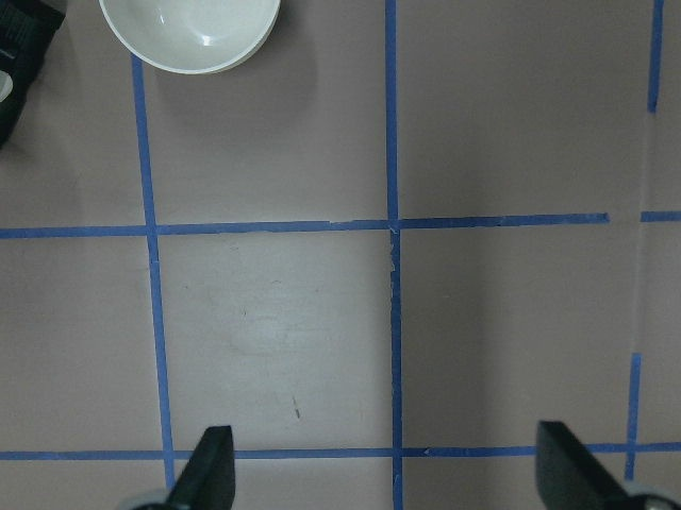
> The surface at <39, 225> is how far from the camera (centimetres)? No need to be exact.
roughly 49 cm
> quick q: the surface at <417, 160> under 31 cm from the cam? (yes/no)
no
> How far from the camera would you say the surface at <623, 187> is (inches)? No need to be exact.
roughly 18 in
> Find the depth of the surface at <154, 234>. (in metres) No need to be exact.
roughly 0.49 m
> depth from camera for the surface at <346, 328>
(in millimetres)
roughly 498 mm
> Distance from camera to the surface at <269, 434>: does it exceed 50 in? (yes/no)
no
